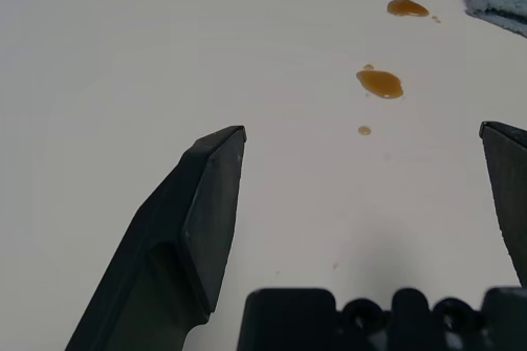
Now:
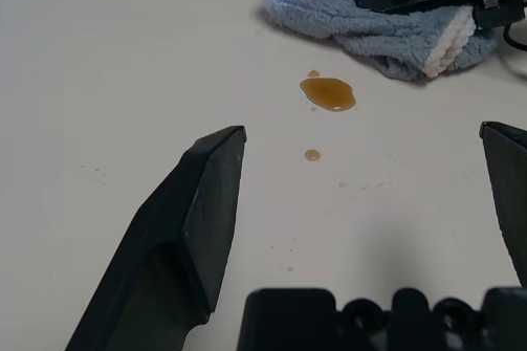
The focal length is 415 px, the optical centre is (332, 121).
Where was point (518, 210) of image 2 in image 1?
on the gripper
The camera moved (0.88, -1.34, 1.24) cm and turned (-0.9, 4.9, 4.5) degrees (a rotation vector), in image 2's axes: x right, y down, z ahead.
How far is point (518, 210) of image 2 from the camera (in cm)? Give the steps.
In image 1: it moves with the camera, so can't triangulate
Depth by eye ≈ 9.9 cm
